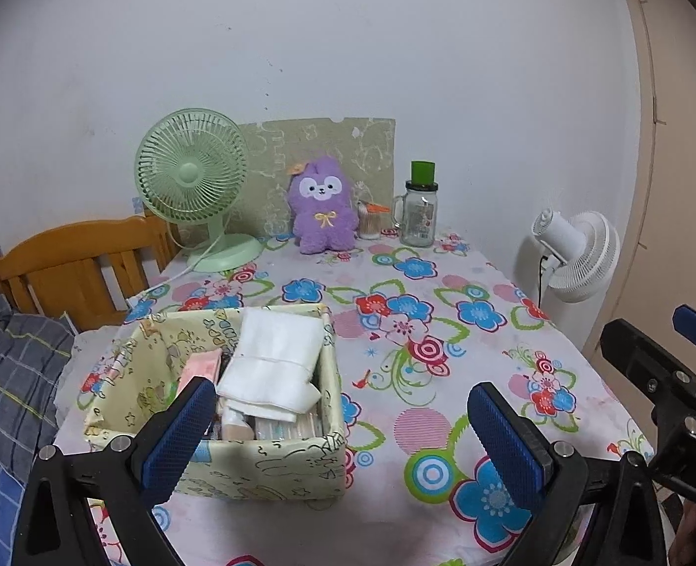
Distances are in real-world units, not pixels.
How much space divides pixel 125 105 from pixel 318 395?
828 millimetres

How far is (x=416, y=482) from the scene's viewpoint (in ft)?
0.727

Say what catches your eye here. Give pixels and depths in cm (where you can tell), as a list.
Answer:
- folded white towel [272,362]: 22.5 cm
- green lid [423,173]: 61.0 cm
- yellow patterned fabric box [257,465]: 16.2 cm
- wooden headboard [70,264]
- purple plush toy [322,204]: 63.0 cm
- green desk fan [191,179]: 45.0 cm

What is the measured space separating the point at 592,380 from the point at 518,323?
0.505ft

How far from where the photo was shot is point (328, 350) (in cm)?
23.8

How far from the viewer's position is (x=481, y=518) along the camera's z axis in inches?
7.15

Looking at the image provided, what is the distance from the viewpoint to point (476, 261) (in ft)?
2.029

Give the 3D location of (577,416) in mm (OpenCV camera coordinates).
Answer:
(274, 154, 256)

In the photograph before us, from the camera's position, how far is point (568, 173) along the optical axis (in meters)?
0.785

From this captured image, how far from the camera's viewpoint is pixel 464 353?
1.212 feet

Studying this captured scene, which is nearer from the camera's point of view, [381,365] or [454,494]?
[454,494]

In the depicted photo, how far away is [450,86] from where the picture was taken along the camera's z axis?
637 millimetres

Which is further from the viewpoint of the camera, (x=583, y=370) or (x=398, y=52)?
(x=398, y=52)

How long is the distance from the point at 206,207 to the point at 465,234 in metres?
0.694

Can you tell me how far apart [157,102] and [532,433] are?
86.4cm

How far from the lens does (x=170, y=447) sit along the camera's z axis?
6.9 centimetres

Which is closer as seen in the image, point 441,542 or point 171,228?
point 441,542

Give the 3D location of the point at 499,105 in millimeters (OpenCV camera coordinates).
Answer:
(425, -499, 668)
